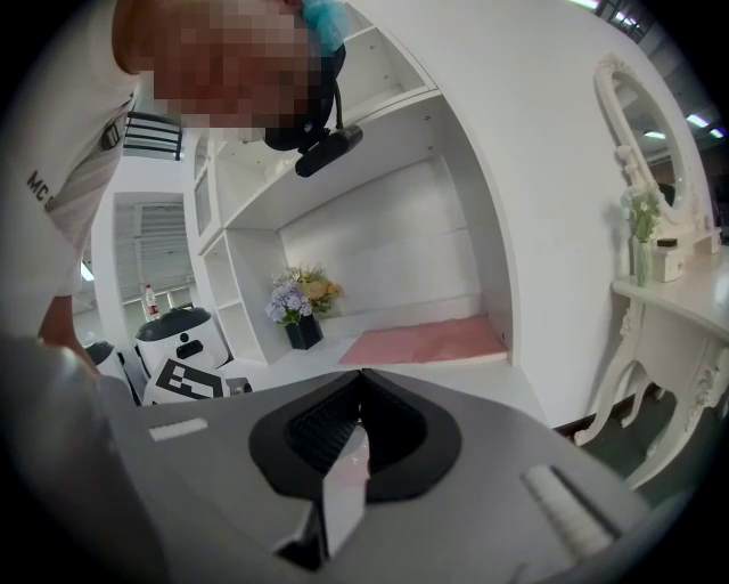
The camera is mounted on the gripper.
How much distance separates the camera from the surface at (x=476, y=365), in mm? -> approximately 287 mm
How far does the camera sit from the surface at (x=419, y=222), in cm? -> approximately 48 cm
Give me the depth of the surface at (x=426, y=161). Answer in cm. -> approximately 43 cm
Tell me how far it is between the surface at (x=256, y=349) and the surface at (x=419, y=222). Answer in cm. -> approximately 83 cm
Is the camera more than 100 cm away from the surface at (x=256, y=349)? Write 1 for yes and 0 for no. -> 0
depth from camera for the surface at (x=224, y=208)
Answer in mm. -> approximately 474 mm
